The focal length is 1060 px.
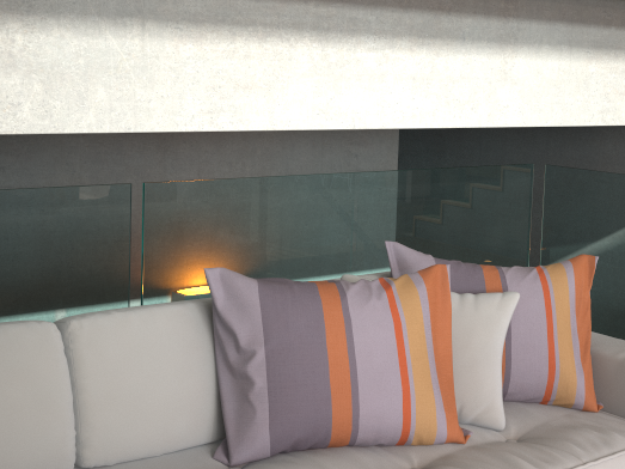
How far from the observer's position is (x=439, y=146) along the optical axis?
8.56 metres

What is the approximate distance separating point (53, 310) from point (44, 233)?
0.88 ft

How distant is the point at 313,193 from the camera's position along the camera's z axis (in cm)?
429

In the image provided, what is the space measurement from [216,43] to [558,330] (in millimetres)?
1389

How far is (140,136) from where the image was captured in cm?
509

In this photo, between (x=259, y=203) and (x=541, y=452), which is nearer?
(x=541, y=452)

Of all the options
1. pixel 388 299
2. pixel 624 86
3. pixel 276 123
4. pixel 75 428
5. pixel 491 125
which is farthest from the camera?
pixel 624 86

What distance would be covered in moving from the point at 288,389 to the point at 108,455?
48cm

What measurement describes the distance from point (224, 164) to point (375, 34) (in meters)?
1.84

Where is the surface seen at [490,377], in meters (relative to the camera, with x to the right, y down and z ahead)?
(0.52, 0.41, 3.08)

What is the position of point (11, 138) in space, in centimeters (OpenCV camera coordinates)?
(-132, -43, 472)

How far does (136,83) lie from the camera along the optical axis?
3189mm

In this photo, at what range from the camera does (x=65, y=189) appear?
365 cm

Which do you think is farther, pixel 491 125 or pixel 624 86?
pixel 624 86

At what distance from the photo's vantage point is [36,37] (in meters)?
2.98

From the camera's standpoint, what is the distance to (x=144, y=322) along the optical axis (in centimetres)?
286

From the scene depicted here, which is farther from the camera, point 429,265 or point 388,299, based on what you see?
point 429,265

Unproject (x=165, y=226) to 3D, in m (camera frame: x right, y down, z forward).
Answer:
(-0.53, -0.03, 3.91)

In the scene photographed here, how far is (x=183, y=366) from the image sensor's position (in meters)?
2.89

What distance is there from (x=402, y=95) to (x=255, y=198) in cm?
72

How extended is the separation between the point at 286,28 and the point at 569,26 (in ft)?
4.80

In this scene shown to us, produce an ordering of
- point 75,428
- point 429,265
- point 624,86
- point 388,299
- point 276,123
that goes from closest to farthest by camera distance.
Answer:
point 75,428
point 388,299
point 429,265
point 276,123
point 624,86

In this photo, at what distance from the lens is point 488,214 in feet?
16.2
